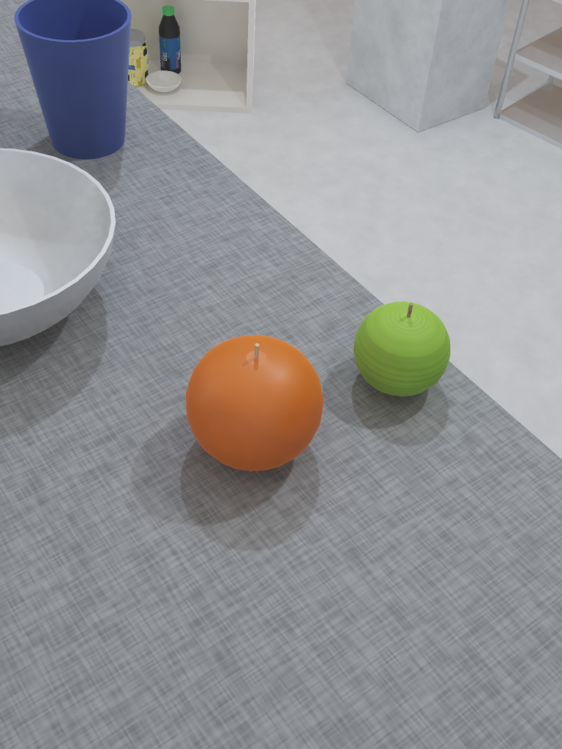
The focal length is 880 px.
The cup at (79, 71) has a depth from the camera of 68 cm.
The photo places the surface at (111, 214) at a depth of 59 cm.
Relative to the camera, the surface at (124, 203) sits at a depth of 71 cm.
The surface at (324, 581) lies at a distance from the cup at (79, 71) of about 44 cm.
Of the surface at (229, 341) and the surface at (132, 731), the more distant from the viewpoint is the surface at (229, 341).
The distance from the camera to the surface at (324, 581) is 48 cm.
Relative to the camera, the surface at (283, 427) sits at a depth of 48 cm.
The depth of the surface at (451, 549) is 50 cm.
